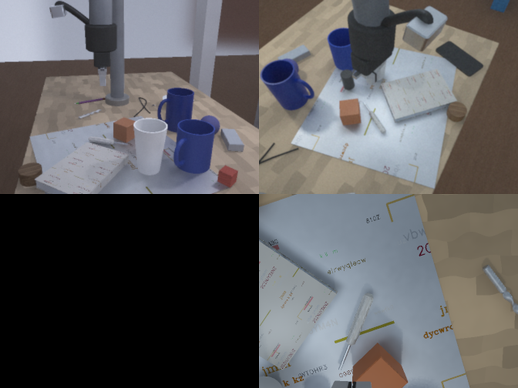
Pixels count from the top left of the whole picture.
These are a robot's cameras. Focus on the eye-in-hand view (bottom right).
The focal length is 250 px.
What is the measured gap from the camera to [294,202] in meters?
0.289

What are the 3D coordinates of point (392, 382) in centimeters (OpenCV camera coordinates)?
(0.5, 10.5, 28.8)

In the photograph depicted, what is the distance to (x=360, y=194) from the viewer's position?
0.297 m

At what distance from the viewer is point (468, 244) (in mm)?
326

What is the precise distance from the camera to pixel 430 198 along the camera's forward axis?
31.1 cm

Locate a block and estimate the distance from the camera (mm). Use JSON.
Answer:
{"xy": [380, 373], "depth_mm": 285}

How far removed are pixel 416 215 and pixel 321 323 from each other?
178 millimetres

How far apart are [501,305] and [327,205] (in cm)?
25.7

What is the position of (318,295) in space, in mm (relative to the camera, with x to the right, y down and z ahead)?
(-82, 5, 289)

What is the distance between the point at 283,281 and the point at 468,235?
0.232m

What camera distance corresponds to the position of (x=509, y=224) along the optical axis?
12.94 inches

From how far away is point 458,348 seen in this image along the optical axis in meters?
0.346

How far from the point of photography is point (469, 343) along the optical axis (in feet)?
1.137

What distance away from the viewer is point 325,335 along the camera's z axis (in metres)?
0.316

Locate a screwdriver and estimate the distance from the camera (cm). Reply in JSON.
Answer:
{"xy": [358, 323], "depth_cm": 30.7}
